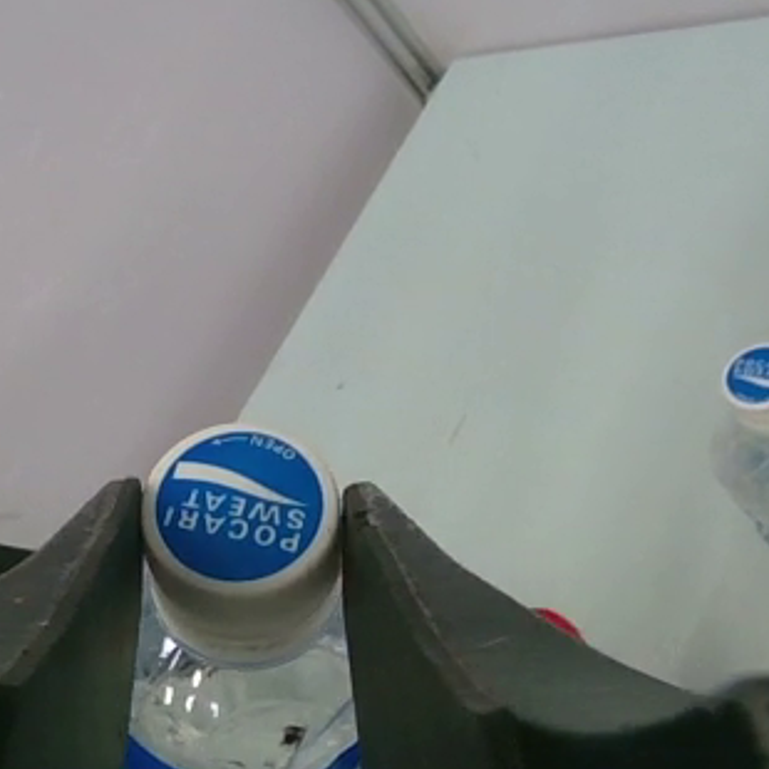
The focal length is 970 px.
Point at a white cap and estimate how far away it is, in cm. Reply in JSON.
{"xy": [241, 502], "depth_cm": 13.7}
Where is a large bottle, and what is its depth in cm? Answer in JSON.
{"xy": [241, 730], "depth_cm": 16.9}
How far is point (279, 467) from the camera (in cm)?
14.0
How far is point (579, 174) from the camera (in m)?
0.777
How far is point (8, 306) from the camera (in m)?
0.820
